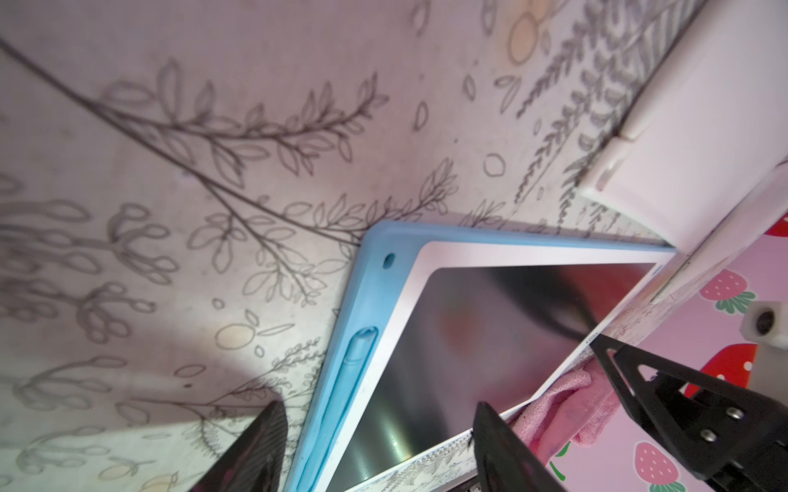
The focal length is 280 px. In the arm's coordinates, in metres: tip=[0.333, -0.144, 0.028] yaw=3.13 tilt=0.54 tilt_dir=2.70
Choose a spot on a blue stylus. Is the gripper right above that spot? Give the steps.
Blue stylus: at (353, 374)
Going straight down, the gripper lands at: (370, 378)
Gap right in the image ≈ -0.006 m
Gap up in the image ≈ 0.006 m
Image right, in the arm's axes = (cos(yaw), sin(yaw)) = (cos(3.13), sin(3.13)) = (-1.000, 0.012)
Image up, in the arm's axes = (-sin(yaw), cos(yaw)) = (-0.012, -1.000)
Move = gap right × image right + gap up × image up = -0.006 × (-1.000, 0.012) + 0.006 × (-0.012, -1.000) = (0.006, -0.006) m
Goal = tip + move = (0.333, -0.144) + (0.006, -0.006) = (0.339, -0.150) m
Length of the move = √(0.006² + (-0.006)²) = 0.008 m
Lined up (within 0.02 m)? 0.008 < 0.02, so yes
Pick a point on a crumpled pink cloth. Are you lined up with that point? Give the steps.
Crumpled pink cloth: at (567, 401)
Going straight down, the gripper lands at: (370, 378)
Gap right in the image ≈ 0.258 m
Gap up in the image ≈ -0.258 m
Image right, in the arm's axes = (cos(yaw), sin(yaw)) = (cos(3.13), sin(3.13)) = (-1.000, 0.012)
Image up, in the arm's axes = (-sin(yaw), cos(yaw)) = (-0.012, -1.000)
Move = gap right × image right + gap up × image up = 0.258 × (-1.000, 0.012) + (-0.258) × (-0.012, -1.000) = (-0.255, 0.261) m
Goal = tip + move = (0.333, -0.144) + (-0.255, 0.261) = (0.078, 0.117) m
Length of the move = √((-0.255)² + 0.261²) = 0.365 m
Lined up (within 0.02 m)? 0.365 ≥ 0.02, so no
